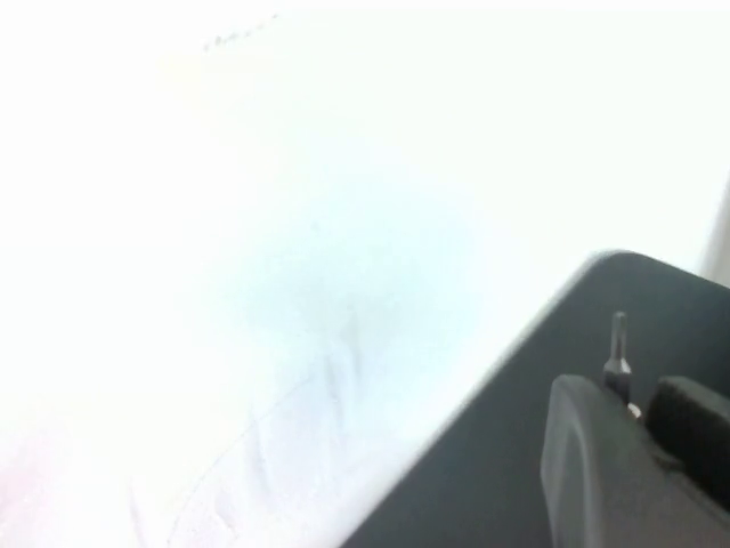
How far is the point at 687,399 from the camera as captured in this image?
10.3 cm

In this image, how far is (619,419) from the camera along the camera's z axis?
0.094 m

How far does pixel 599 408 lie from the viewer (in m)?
0.097

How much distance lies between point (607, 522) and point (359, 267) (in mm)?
239

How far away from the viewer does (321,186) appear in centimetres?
27.5

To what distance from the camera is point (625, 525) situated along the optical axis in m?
0.068

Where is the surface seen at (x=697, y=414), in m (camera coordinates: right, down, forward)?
(0.048, 0.019, 0.099)

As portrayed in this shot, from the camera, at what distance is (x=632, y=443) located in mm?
87

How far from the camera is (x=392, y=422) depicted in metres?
0.362

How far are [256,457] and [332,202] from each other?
11.8 cm

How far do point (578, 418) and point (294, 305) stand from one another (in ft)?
0.662

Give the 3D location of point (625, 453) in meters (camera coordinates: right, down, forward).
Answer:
(0.032, 0.021, 0.084)

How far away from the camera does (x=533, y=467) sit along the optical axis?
1.178ft

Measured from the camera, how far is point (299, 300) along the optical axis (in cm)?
28.9

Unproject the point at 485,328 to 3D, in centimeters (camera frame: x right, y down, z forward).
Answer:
(7.1, 2.6, 39.3)

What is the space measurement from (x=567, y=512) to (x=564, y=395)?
0.056 ft
